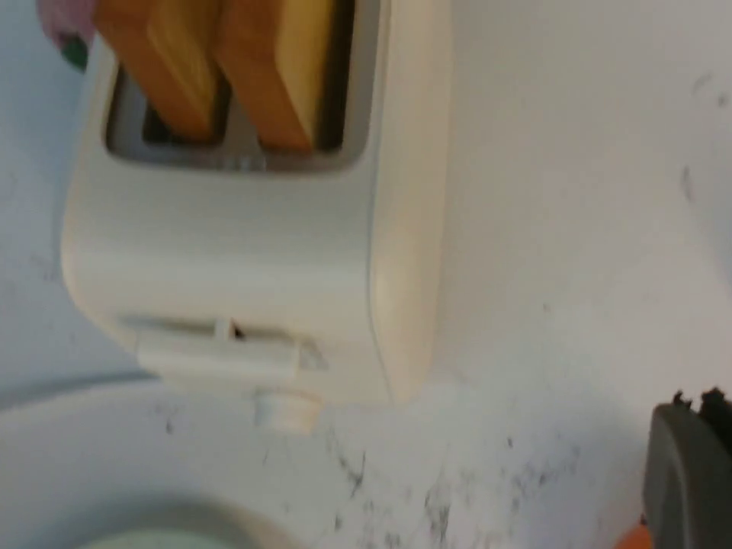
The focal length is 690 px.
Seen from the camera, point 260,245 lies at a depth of 10 inches.
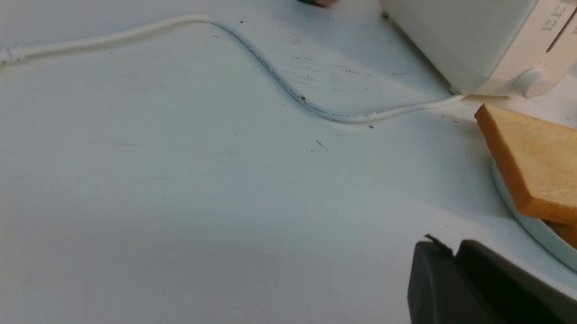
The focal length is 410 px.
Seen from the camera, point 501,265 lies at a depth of 4 inches.
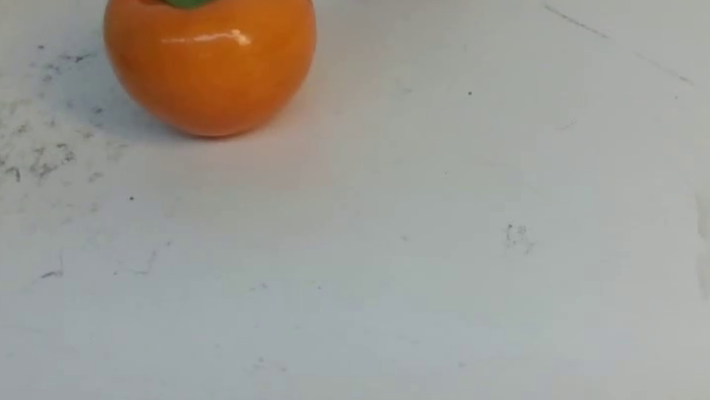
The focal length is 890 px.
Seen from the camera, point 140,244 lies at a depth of 13 inches.
